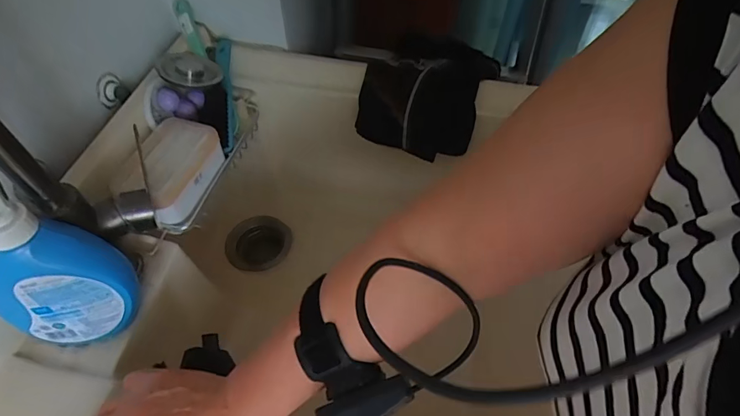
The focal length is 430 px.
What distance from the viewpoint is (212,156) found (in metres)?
0.550

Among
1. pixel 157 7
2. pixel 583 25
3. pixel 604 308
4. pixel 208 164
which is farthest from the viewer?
pixel 583 25

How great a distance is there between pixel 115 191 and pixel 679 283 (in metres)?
0.514

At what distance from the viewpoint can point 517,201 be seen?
0.240m

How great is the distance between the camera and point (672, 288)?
185 millimetres

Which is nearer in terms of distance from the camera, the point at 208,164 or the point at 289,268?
the point at 208,164

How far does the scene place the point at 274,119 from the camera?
67.1 centimetres

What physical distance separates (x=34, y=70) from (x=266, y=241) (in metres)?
0.409

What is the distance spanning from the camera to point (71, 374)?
408 mm

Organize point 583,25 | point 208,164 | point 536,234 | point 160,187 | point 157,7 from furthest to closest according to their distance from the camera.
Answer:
point 583,25 → point 157,7 → point 208,164 → point 160,187 → point 536,234

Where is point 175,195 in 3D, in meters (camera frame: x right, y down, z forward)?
(-0.221, -0.014, 0.495)

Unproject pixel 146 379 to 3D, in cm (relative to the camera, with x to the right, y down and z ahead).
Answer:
(-18.5, 14.2, 36.0)

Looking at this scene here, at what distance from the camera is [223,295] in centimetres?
58.4

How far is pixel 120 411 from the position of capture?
0.339 meters

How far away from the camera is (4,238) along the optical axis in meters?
0.318

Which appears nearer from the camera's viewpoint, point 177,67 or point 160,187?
point 160,187

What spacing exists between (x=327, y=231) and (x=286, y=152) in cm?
14.4

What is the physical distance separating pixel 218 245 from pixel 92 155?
0.954ft

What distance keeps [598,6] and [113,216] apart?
7.701ft

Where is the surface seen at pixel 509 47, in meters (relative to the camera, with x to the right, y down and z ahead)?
(0.437, -0.505, 1.364)

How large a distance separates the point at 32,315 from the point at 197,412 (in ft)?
0.578

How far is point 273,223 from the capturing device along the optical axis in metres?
0.766

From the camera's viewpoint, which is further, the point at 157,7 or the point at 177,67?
the point at 157,7
